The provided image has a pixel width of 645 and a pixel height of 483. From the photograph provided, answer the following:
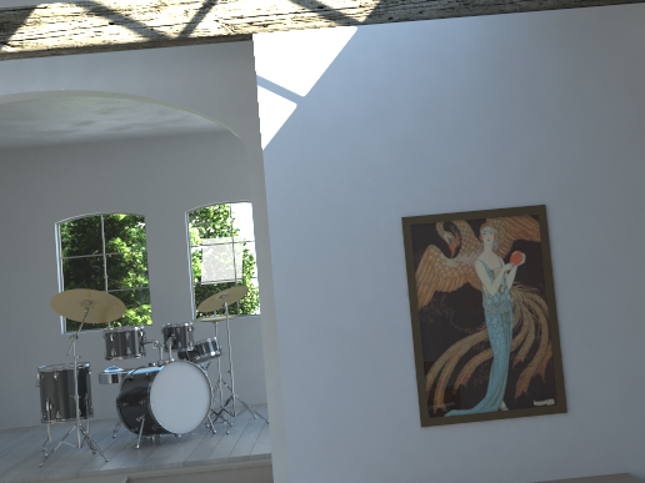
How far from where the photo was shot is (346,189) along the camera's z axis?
5.61m

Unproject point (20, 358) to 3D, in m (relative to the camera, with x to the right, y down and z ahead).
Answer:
(-3.18, 1.23, 12.04)

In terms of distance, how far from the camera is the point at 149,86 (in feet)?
22.7

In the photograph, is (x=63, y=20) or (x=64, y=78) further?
(x=64, y=78)

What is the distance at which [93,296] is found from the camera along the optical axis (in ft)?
31.0

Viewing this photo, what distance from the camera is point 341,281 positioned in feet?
18.4

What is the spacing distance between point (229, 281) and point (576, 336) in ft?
22.8

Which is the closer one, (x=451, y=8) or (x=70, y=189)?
(x=451, y=8)

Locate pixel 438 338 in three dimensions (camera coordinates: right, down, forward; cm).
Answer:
(58, 49, 558)

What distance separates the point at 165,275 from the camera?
12.1 metres

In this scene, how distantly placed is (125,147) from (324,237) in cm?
690

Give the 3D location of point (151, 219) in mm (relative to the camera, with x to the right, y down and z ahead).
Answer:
(-1828, -250, 12063)

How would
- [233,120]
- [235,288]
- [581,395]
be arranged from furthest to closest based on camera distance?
[235,288], [233,120], [581,395]

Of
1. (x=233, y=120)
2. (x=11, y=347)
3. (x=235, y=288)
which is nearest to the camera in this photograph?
(x=233, y=120)

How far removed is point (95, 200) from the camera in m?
12.1

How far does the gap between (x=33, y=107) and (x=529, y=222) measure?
5359mm

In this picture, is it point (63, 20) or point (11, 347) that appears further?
point (11, 347)

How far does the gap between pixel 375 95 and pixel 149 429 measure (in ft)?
16.7

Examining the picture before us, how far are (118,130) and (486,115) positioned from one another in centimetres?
639

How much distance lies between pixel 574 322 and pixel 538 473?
2.52 feet

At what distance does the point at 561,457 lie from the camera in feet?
18.2

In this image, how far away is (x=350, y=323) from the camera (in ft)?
18.3

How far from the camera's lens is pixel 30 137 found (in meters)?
11.3
